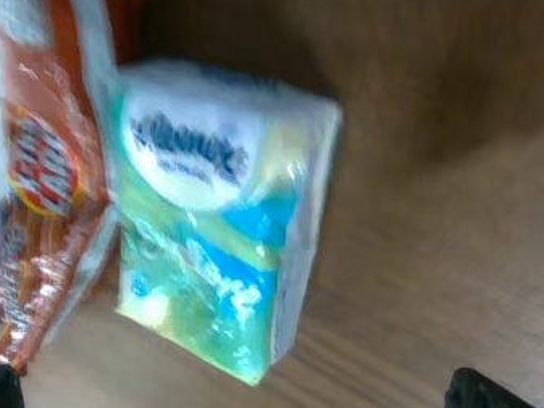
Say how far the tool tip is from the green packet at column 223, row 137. The green packet at column 223, row 137 is 0.050 metres away.
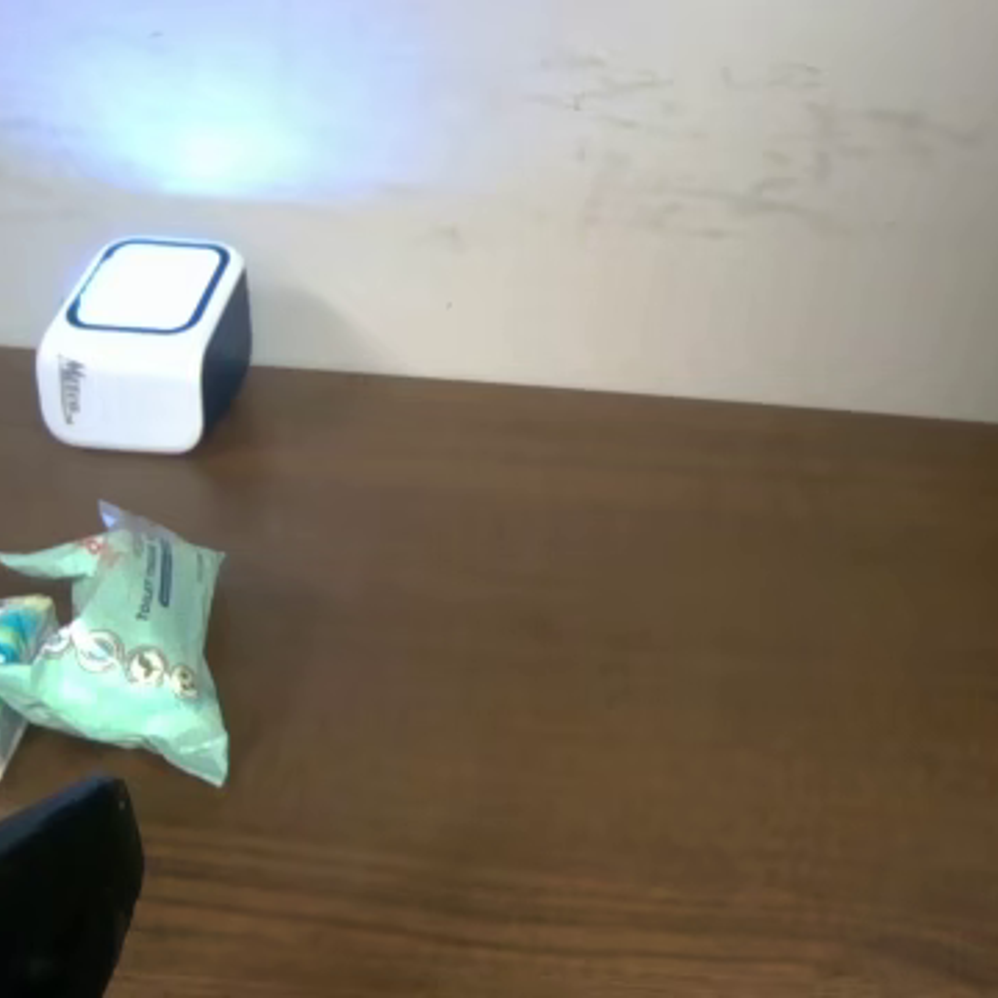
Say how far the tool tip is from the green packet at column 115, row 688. The green packet at column 115, row 688 is 0.255 metres away.
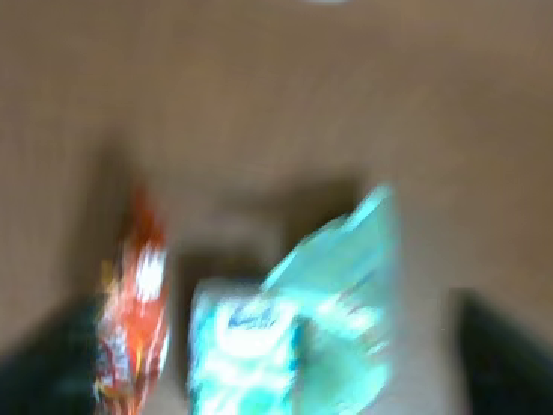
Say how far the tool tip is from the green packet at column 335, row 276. The green packet at column 335, row 276 is 0.164 metres away.
